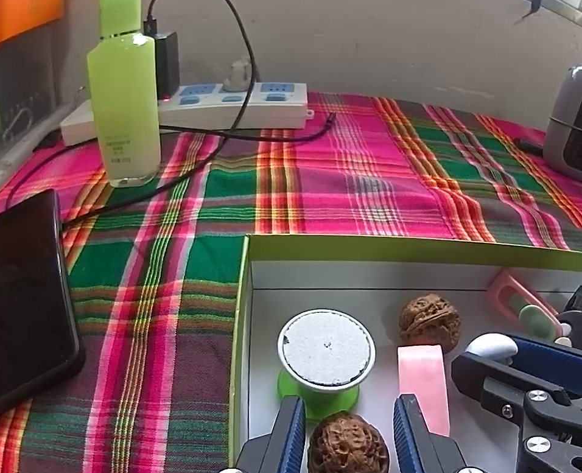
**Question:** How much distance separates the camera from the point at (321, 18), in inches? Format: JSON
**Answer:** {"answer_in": 17.9}

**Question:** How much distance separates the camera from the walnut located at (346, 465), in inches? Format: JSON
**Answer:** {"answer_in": 3.8}

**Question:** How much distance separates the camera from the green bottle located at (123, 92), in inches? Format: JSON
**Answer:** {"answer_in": 8.8}

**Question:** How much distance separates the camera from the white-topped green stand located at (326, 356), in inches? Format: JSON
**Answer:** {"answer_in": 4.7}

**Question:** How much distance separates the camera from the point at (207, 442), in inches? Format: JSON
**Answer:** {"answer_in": 5.0}

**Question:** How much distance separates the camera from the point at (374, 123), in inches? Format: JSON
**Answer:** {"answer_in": 14.6}

